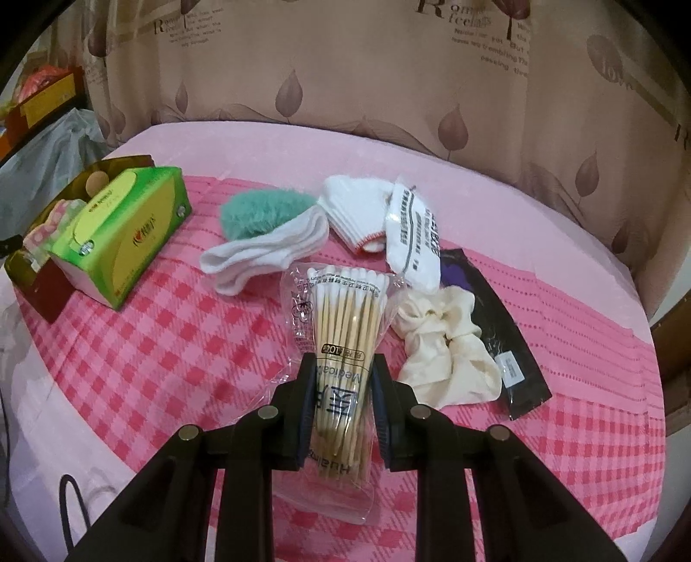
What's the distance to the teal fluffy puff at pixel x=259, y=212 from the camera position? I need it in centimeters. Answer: Around 18.7 centimeters.
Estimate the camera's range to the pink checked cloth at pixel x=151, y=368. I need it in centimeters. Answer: 14.7 centimeters.
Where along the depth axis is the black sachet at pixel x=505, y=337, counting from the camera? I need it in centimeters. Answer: Roughly 17.4 centimeters.
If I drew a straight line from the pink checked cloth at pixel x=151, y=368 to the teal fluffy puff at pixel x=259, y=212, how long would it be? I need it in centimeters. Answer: They're about 14.1 centimeters apart.
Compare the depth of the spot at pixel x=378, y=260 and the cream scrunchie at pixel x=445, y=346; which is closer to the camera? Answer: Going with the cream scrunchie at pixel x=445, y=346.
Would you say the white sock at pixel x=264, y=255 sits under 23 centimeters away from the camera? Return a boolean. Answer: True
